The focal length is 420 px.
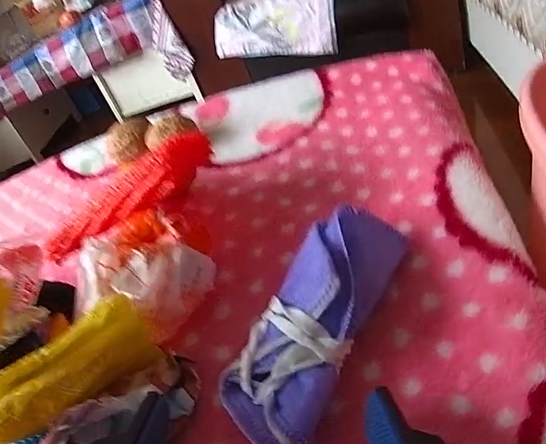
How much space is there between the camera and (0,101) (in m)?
1.516

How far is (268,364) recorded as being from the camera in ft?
0.443

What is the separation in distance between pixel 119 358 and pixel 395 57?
27.4 centimetres

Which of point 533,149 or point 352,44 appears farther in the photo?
point 352,44

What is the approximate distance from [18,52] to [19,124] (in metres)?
0.366

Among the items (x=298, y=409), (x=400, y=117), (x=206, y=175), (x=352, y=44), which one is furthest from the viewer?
(x=352, y=44)

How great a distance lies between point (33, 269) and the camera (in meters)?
0.178

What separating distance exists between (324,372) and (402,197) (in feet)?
0.330

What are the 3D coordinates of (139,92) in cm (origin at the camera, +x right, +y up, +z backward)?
(-51.4, 52.2, -155.3)

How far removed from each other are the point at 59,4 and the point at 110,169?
1618 millimetres

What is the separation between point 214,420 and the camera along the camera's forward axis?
5.66 inches

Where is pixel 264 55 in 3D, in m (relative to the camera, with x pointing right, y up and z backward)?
(-0.026, 0.547, -1.313)

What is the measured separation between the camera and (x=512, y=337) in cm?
12.3

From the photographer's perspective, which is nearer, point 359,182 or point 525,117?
point 525,117

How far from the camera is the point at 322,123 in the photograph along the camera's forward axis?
0.269 meters

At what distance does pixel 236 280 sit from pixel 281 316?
0.178 ft

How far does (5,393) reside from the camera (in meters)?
0.130

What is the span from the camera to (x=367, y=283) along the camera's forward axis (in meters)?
0.149

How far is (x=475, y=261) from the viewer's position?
152mm

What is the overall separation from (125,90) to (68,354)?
161.3 centimetres

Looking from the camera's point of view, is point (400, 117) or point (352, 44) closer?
point (400, 117)

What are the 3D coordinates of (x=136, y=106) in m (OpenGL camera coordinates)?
(-0.542, 0.482, -1.609)

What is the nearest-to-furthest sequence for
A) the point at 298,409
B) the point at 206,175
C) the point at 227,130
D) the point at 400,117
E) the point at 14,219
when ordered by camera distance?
the point at 298,409 → the point at 400,117 → the point at 206,175 → the point at 227,130 → the point at 14,219
